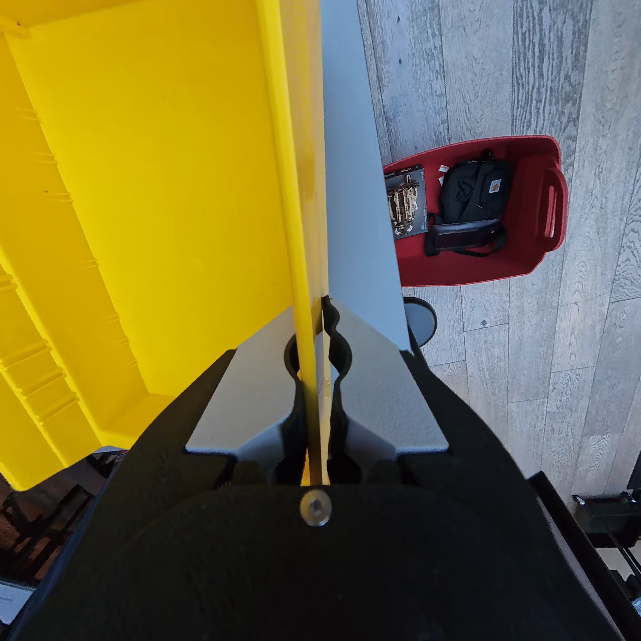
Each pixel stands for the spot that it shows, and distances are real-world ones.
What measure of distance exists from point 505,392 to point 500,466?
145.5 cm

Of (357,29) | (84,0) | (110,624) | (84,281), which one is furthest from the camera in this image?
(84,281)

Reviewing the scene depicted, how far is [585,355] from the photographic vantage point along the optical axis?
1.097 meters

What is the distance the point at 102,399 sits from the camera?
0.720ft

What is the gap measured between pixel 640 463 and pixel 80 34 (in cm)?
231.3

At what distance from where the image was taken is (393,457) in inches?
2.47

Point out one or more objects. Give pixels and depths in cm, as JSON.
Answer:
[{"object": "red tub", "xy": [541, 215], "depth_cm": 65.3}, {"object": "yellow bin", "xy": [156, 173], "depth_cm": 16.1}, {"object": "wood-look floor", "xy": [520, 69], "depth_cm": 69.9}]

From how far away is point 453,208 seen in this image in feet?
2.672

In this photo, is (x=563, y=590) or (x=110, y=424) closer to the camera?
(x=563, y=590)

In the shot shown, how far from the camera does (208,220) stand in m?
0.166

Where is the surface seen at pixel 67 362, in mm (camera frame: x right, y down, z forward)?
(-187, 31, 199)

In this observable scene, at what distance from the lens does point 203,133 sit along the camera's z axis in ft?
0.478

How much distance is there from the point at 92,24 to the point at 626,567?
333.0 centimetres

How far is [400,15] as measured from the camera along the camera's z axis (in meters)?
0.671

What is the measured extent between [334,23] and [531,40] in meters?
0.886

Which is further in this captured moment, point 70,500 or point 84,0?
point 70,500

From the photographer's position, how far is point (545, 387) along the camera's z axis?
119.5 cm

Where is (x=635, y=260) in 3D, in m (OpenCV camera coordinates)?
(1.057, -0.201, 0.901)
